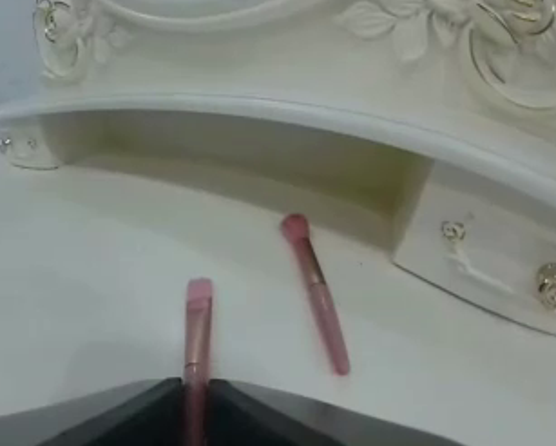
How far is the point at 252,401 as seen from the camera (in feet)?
0.27

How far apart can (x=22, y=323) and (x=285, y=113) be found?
196 mm

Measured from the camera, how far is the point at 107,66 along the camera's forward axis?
0.29 m

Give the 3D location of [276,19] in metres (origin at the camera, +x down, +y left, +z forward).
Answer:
(-0.180, -0.008, 0.219)

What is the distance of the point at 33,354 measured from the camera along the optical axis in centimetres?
9.3

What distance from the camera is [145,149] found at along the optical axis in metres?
0.32

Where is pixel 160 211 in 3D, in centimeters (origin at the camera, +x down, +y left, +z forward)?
(-1.1, 9.6, 21.2)

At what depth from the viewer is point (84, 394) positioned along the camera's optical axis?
0.09m

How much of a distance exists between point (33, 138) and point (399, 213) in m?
0.41

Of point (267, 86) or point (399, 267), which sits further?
point (267, 86)

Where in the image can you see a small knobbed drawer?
(511, 267)

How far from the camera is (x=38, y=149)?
0.26 meters

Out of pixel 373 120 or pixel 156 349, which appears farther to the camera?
pixel 373 120

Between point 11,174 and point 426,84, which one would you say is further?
point 11,174

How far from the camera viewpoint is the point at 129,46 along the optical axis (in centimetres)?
27.0

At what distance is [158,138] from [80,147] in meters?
0.12

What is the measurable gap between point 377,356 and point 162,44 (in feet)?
1.11

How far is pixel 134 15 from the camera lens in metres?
0.24
